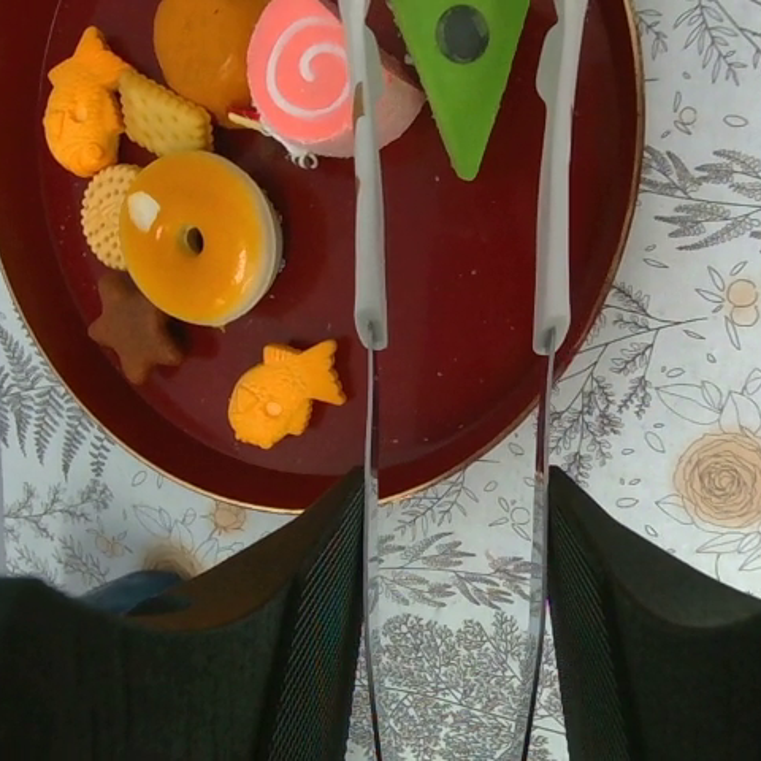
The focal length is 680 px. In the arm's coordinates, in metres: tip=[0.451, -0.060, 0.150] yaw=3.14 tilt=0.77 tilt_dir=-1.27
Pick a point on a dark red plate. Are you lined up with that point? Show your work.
Dark red plate: at (460, 368)
Spot straight below the gripper: (551, 395)
Gap right in the picture ≈ -0.040 m
Gap up in the picture ≈ 0.008 m
Picture right, in the arm's axes = (cos(yaw), sin(yaw)) = (cos(3.14), sin(3.14)) = (-1.000, 0.002)
Picture up, in the arm's axes = (-sin(yaw), cos(yaw)) = (-0.002, -1.000)
Move = gap right × picture right + gap up × picture up = -0.040 × (-1.000, 0.002) + 0.008 × (-0.002, -1.000) = (0.040, -0.008) m
Goal = tip + move = (0.451, -0.060) + (0.040, -0.008) = (0.491, -0.068) m
Length of the move = √(0.040² + (-0.008)²) = 0.041 m
Lined up (within 0.02 m)? 0.041 ≥ 0.02, so no
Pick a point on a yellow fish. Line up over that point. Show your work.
Yellow fish: at (292, 381)
Spot straight below the gripper: (551, 395)
Gap right in the picture ≈ -0.112 m
Gap up in the picture ≈ 0.002 m
Picture right, in the arm's axes = (cos(yaw), sin(yaw)) = (cos(3.14), sin(3.14)) = (-1.000, 0.002)
Picture up, in the arm's axes = (-sin(yaw), cos(yaw)) = (-0.002, -1.000)
Move = gap right × picture right + gap up × picture up = -0.112 × (-1.000, 0.002) + 0.002 × (-0.002, -1.000) = (0.112, -0.002) m
Goal = tip + move = (0.451, -0.060) + (0.112, -0.002) = (0.563, -0.062) m
Length of the move = √(0.112² + (-0.002)²) = 0.112 m
Lined up already (within 0.02 m)? 0.112 ≥ 0.02, so no
